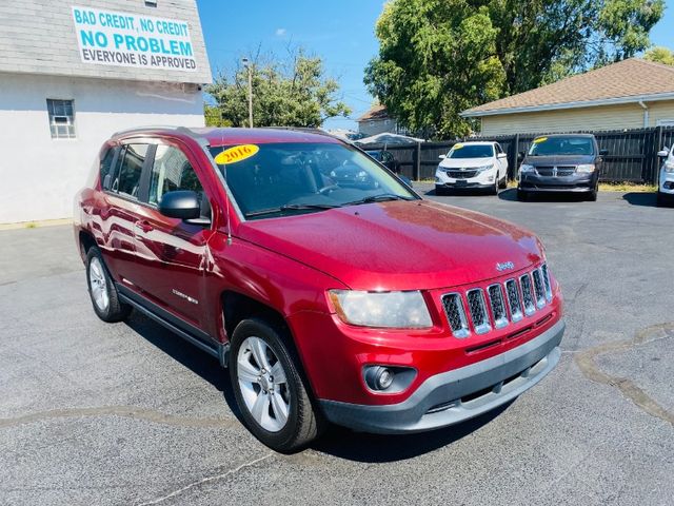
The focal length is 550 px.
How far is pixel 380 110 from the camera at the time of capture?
58562 millimetres

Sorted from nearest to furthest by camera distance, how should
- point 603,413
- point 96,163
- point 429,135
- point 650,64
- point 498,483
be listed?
point 498,483 < point 603,413 < point 96,163 < point 650,64 < point 429,135

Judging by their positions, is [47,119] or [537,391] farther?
[47,119]

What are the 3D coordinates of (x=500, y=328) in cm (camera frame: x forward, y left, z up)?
(283, -84, -38)

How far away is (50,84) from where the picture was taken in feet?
47.1

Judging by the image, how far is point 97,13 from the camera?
14.9m

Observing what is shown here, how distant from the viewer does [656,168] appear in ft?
57.7

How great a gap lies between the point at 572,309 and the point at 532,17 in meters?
29.6

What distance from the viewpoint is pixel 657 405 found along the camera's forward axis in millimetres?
3562

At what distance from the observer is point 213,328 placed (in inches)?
138

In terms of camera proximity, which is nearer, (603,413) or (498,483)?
(498,483)

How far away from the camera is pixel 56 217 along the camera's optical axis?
15.0 meters

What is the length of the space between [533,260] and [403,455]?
1.34 m

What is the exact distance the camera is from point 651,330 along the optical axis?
16.1ft

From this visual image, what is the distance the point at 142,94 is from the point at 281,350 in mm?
15167

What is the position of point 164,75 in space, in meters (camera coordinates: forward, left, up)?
(16.06, 5.00, 5.15)

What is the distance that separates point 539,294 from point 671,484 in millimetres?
1129

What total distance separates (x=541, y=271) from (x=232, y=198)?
1932 mm

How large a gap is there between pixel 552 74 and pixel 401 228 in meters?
32.8

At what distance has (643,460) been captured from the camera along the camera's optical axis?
2967mm

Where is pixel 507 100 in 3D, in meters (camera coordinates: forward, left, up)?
(25.84, -7.95, 7.11)

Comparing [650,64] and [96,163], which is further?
[650,64]

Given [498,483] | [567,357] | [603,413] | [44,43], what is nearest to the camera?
[498,483]
